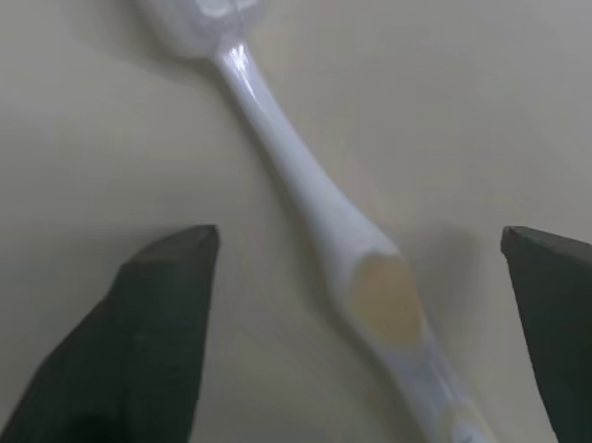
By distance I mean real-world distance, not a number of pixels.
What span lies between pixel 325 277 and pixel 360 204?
1.7cm

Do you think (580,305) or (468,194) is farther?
(468,194)

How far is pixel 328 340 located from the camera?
107 millimetres

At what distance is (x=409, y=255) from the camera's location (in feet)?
0.366

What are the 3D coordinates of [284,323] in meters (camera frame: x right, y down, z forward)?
(-0.002, 0.019, 0.106)

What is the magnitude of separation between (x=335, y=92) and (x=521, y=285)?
5.1 cm

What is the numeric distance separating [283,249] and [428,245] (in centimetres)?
3.0

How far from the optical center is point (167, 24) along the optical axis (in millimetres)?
95

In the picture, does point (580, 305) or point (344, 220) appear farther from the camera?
point (344, 220)

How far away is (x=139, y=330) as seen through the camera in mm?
66

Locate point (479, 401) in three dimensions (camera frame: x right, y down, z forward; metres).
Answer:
(0.038, 0.037, 0.112)

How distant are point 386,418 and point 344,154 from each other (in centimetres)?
5.2

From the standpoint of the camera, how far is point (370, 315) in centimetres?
10.0

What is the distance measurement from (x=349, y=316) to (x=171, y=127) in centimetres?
4.8

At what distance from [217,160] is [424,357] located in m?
0.053

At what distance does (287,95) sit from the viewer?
0.354ft

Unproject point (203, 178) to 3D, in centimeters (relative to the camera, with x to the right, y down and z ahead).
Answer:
(-1.7, -0.8, 10.5)

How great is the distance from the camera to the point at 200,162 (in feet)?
0.343

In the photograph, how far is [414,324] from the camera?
101mm

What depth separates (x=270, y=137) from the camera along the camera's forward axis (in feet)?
0.333
